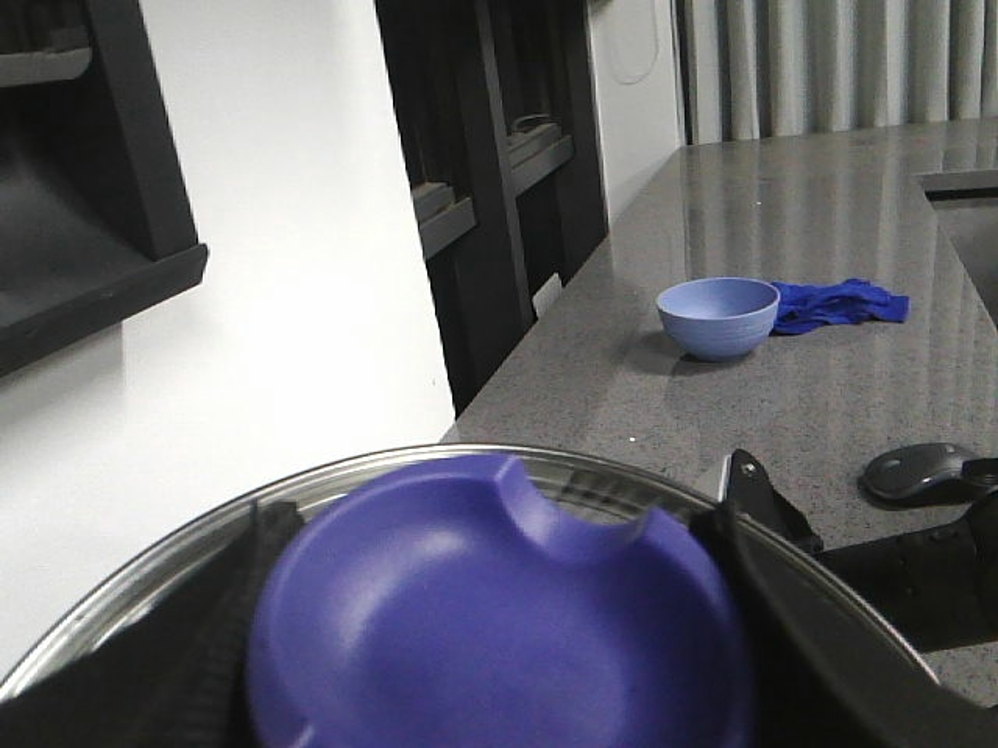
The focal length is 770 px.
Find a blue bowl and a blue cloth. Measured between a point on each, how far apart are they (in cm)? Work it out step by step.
Blue bowl: pixel (739, 307), depth: about 98.9 cm
Blue cloth: pixel (850, 303), depth: about 100.8 cm
Offset in the image plane: about 14.9 cm
Depth offset = 100.8 - 98.9 = 1.9 cm
Straight-line distance = sqrt(offset in the image plane^2 + depth offset^2) = sqrt(14.9^2 + 1.9^2) = 15.0 cm
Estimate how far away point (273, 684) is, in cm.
7.7
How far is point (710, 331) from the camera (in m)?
0.909
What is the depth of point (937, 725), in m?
0.062
